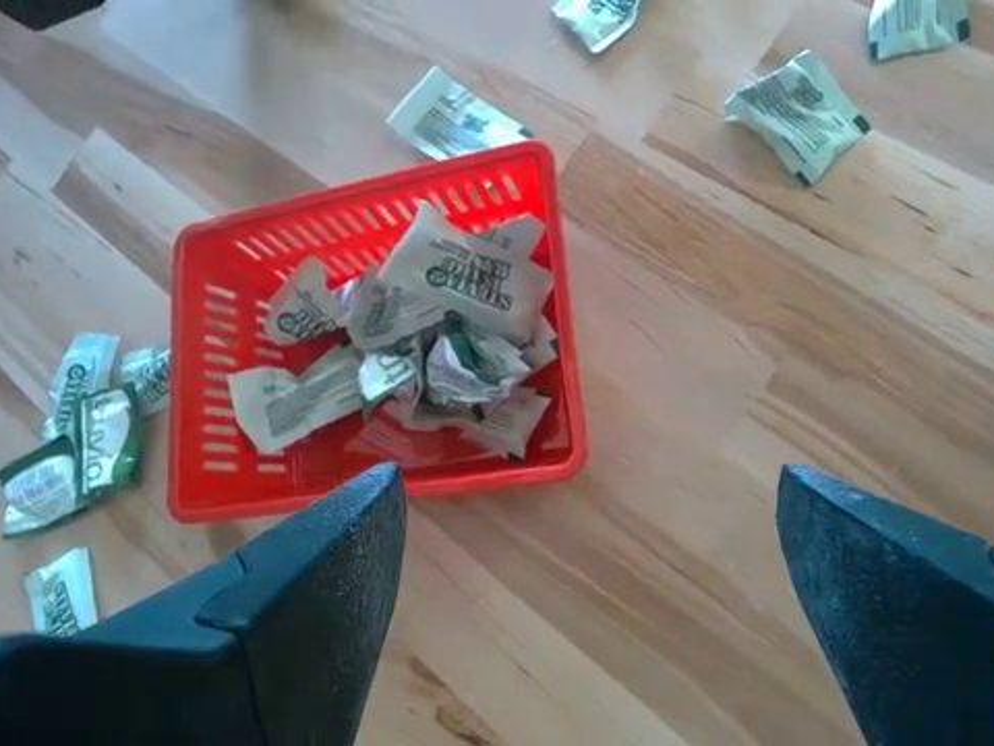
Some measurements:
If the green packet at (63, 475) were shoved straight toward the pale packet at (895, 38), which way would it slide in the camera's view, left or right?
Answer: right
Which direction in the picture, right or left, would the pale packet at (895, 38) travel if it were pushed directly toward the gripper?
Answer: left
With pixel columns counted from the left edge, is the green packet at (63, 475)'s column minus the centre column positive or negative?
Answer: negative
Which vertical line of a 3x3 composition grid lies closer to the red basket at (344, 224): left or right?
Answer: left
